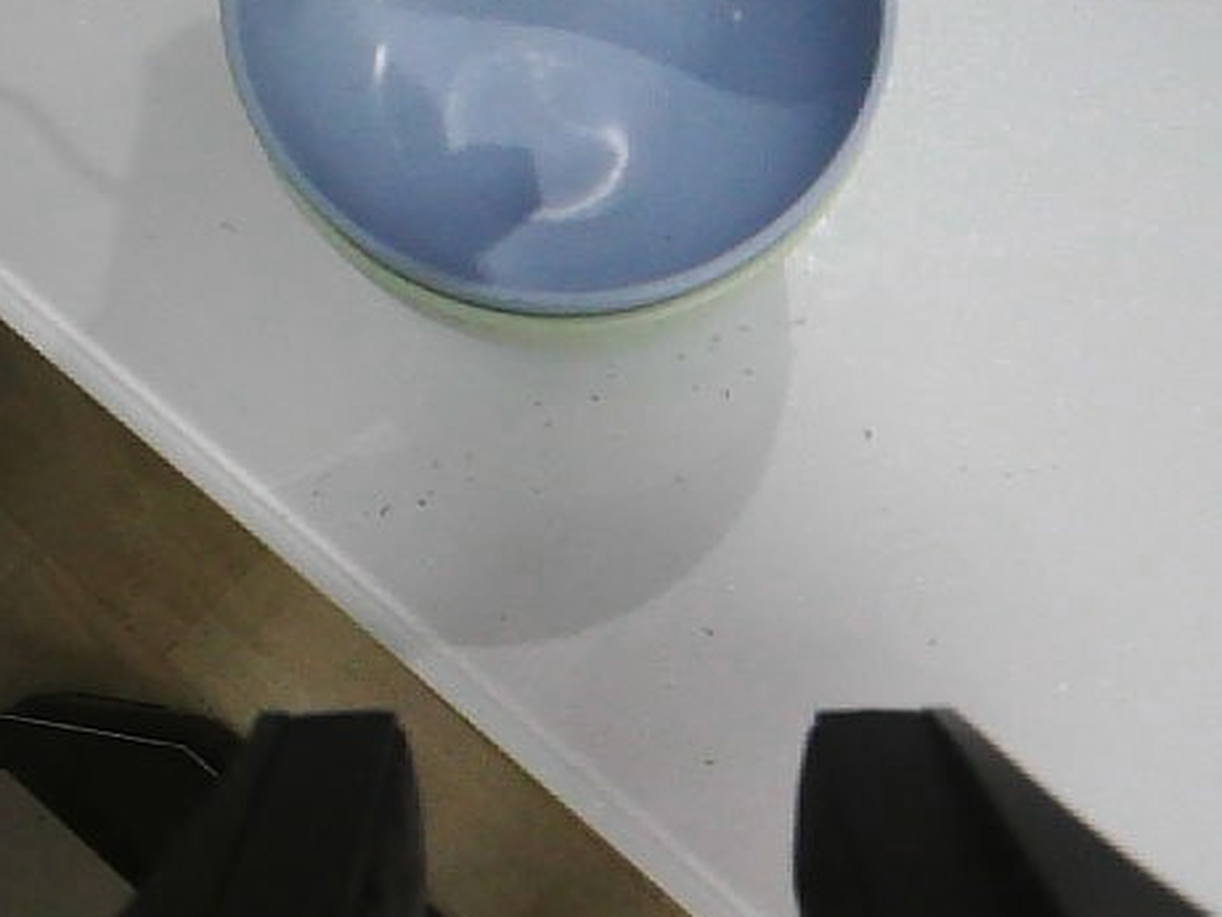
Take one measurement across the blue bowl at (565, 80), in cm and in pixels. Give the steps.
Physical size ≈ 12.8 cm
Edges: (237, 84), (870, 84)
Apparent size = 870 − 237 = 633 px
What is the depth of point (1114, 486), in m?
0.314
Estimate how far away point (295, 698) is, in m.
1.161
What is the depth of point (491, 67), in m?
0.329
